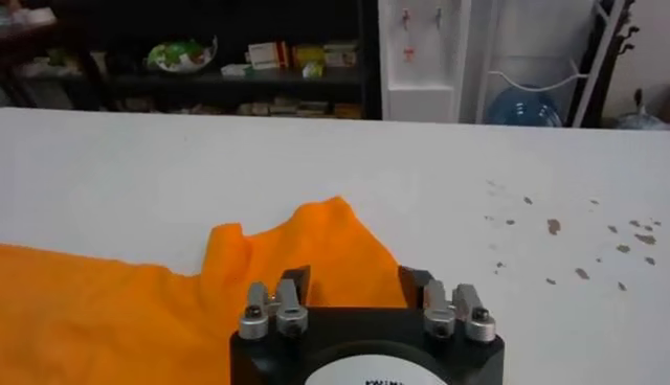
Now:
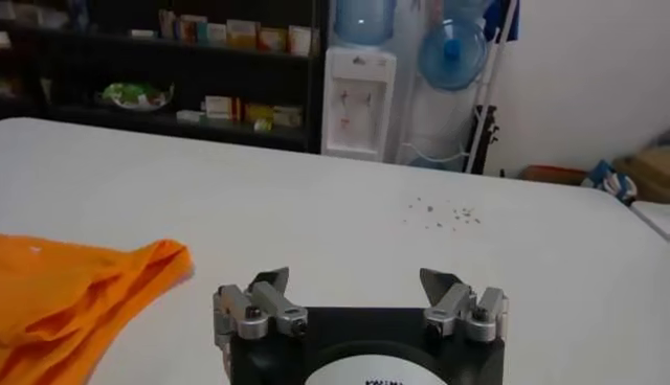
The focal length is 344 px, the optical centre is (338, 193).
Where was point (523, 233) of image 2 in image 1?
out of view
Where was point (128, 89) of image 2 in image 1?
[170, 50]
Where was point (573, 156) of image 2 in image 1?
out of view
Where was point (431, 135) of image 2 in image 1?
[528, 55]
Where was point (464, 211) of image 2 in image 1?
[635, 230]
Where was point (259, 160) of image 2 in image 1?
[252, 140]
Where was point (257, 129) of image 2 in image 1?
[306, 76]
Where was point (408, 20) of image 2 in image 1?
out of view
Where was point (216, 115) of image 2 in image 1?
[262, 66]
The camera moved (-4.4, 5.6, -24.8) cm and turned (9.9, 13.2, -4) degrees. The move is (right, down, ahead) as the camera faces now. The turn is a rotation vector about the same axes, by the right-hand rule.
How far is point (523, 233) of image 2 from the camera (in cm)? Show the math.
Match in image 1: out of view, so can't triangulate
Depth ≈ 47.6 cm
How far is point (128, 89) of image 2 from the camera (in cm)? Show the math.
Match in image 1: (170, 50)
Lens distortion: small
With the camera's turn undone = (170, 50) rotated by (-9.9, -13.2, 4) degrees = (83, 85)
Parallax in x = 83 - 128 = -45 px
Pixels from centre = 83 - 338 = -255 px
Depth = (focal length × move right - pixels from centre × move ahead) / parallax = (344 × (-4.4) - (-255) × (-24.8)) / (-45) = (-1513.6 - 6324) / (-45) = -7837.6 / (-45) = 174.2 cm
